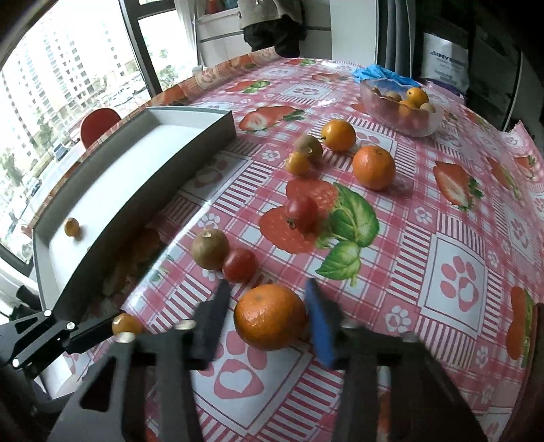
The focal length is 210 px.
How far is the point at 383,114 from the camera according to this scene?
0.648 ft

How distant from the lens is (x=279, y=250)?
0.143 metres

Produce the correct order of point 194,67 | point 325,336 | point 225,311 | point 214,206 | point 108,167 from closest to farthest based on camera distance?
point 325,336, point 225,311, point 214,206, point 108,167, point 194,67

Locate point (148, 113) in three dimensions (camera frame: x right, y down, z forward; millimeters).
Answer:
(-207, -208, 277)

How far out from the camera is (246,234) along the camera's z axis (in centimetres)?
15.4

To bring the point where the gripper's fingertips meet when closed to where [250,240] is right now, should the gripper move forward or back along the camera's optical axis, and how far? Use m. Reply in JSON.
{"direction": "forward", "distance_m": 0.021}

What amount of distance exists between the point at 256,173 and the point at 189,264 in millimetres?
101

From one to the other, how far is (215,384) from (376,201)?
17.8cm

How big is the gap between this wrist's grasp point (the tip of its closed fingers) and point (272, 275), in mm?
10

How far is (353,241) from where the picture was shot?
0.455ft

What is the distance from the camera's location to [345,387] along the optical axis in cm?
4.8

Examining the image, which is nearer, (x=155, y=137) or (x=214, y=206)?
(x=214, y=206)

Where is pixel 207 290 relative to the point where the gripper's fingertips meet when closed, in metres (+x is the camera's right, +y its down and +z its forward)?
(-0.041, 0.003, 0.004)

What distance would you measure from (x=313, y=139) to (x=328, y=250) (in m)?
0.102

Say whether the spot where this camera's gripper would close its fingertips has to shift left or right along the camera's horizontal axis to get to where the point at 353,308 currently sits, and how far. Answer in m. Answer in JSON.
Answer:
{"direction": "right", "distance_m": 0.052}

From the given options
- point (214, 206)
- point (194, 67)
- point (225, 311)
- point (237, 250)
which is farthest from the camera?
point (194, 67)

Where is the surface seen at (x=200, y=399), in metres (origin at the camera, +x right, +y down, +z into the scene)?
(-0.041, 0.102, 0.093)

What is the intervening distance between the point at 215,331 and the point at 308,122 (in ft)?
0.805

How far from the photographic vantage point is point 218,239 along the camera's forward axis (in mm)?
129

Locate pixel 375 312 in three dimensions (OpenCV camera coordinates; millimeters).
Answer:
(67, 50, 111)

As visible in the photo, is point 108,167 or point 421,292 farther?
point 108,167

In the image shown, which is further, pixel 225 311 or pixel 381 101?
pixel 381 101

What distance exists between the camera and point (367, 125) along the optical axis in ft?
0.725

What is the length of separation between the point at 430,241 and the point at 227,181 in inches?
7.26

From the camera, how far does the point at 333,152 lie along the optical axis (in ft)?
0.635

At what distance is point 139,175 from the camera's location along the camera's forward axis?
0.214m

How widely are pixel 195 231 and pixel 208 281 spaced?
0.045 m
